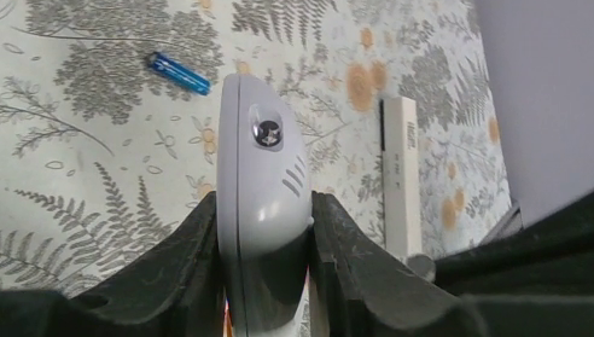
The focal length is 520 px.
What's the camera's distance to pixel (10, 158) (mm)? 238 mm
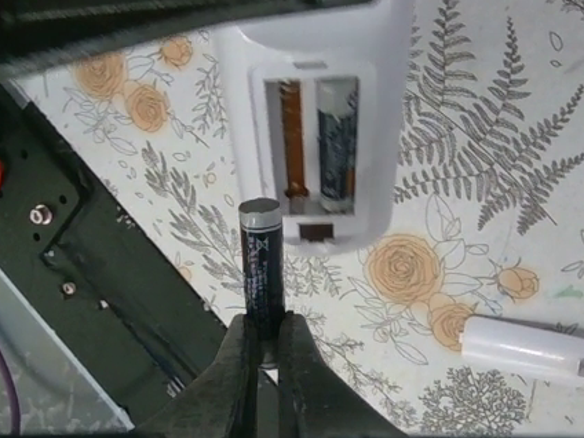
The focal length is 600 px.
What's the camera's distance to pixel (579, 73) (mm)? 265 mm
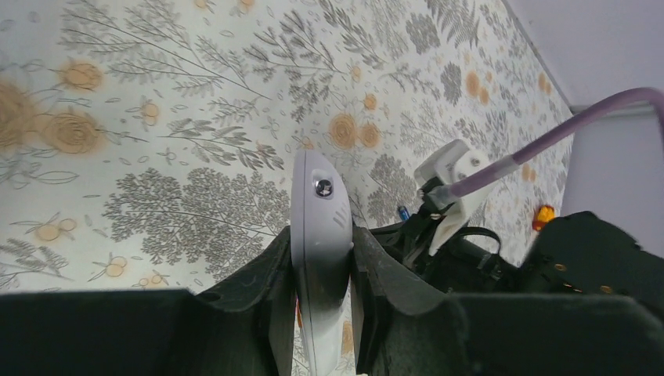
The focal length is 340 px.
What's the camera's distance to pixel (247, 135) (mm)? 301 mm
